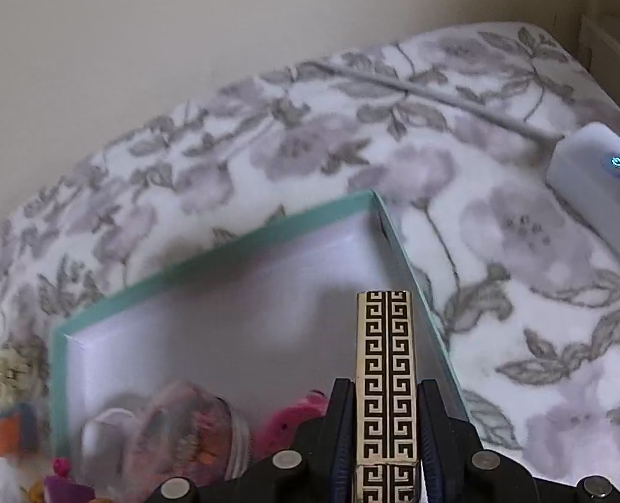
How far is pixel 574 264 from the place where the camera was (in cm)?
15.9

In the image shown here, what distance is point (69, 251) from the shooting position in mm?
297

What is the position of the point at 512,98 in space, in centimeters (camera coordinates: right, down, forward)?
(14.5, -12.1, 23.2)

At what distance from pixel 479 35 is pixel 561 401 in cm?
32.2

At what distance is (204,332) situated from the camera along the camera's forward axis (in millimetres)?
203

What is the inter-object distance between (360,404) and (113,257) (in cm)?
24.2

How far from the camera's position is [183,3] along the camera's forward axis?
0.28m

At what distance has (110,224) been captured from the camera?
0.952ft

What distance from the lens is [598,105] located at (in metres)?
0.21

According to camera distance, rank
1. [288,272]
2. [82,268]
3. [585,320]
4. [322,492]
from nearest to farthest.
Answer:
1. [322,492]
2. [585,320]
3. [288,272]
4. [82,268]

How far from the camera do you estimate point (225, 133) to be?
11.72 inches

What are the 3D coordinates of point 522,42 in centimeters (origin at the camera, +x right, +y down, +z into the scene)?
(18.5, -20.7, 26.7)

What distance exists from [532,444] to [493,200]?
13.5cm

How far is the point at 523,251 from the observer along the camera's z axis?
172mm

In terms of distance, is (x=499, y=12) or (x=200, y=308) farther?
(x=499, y=12)

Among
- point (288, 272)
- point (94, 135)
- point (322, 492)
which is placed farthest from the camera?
point (94, 135)

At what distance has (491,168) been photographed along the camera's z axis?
0.668 feet

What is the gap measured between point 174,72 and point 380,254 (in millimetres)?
299

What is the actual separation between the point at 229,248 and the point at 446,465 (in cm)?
15.5

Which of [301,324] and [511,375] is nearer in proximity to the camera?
[511,375]

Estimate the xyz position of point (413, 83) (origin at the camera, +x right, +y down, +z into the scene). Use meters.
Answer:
(0.074, -0.131, 0.257)

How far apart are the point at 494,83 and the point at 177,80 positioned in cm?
30.2

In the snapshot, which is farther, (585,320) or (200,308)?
(200,308)
